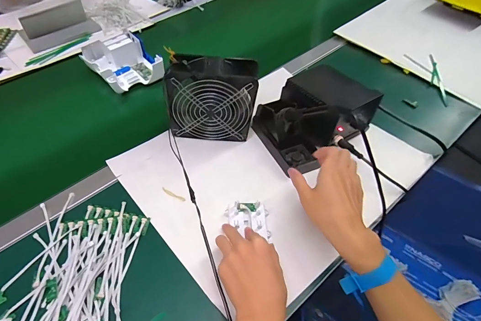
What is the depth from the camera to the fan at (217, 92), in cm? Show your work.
Edges: (164, 87), (258, 87)
True span across the line of sight ≈ 17.4 cm
Span in pixels = 258 - 164 = 94 px
Focal length ≈ 280 px
Depth = focal length × true span / span in pixels = 280 × 17.4 / 94 = 51.8 cm
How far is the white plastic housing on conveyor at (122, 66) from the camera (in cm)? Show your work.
Edges: (79, 55), (164, 73)
True span across the line of sight ≈ 20.9 cm
Span in pixels = √((164 - 79)² + (73 - 55)²) = 87 px
Depth = focal length × true span / span in pixels = 280 × 20.9 / 87 = 67.3 cm
